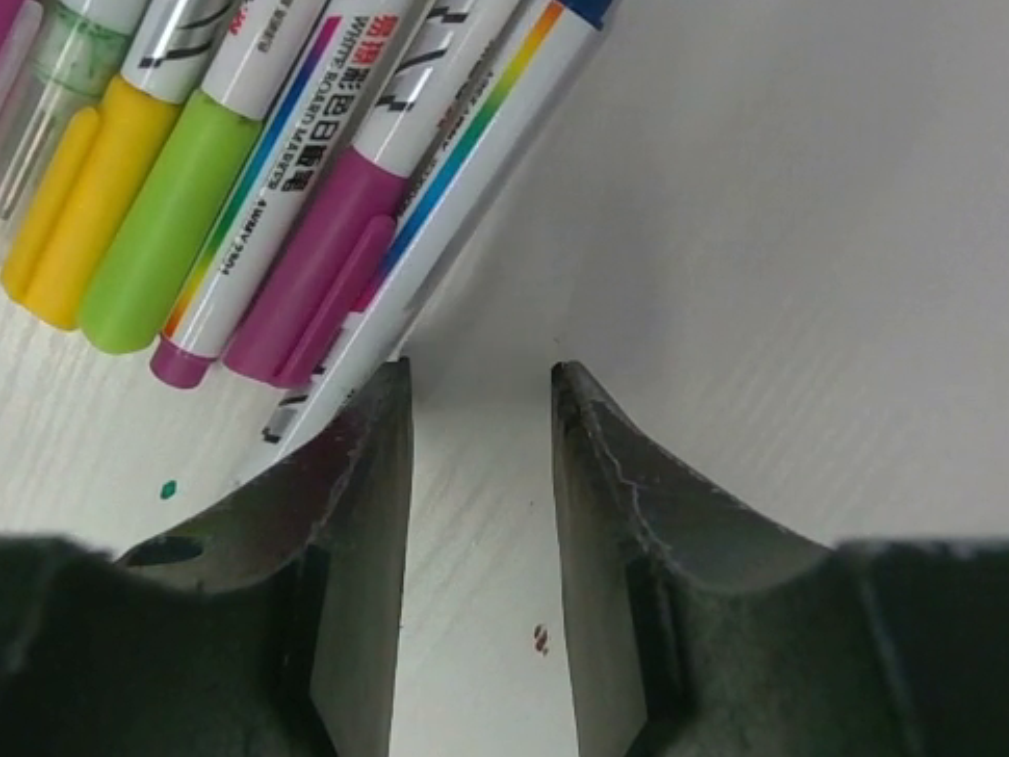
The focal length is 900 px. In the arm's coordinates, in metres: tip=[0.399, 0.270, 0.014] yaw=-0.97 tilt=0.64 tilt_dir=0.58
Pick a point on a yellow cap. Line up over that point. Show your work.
Yellow cap: pixel (111, 144)
Where the gripper would land: (480, 372)
Offset right in the image ~ -0.054 m
Offset up in the image ~ 0.040 m
Image right, in the arm's axes = (cos(yaw), sin(yaw)) = (cos(-0.97), sin(-0.97)) = (0.565, -0.825)
Image up, in the arm's axes = (-sin(yaw), cos(yaw)) = (0.825, 0.565)
Move = offset right * image right + offset up * image up = -0.054 * (0.565, -0.825) + 0.040 * (0.825, 0.565) = (0.002, 0.067) m
Target = tip + move = (0.399, 0.270) + (0.002, 0.067) = (0.401, 0.337) m
Length of the move = sqrt(0.002**2 + 0.067**2) = 0.067 m
Lined up before moving (within 0.02 m)? 0.067 >= 0.02, so no
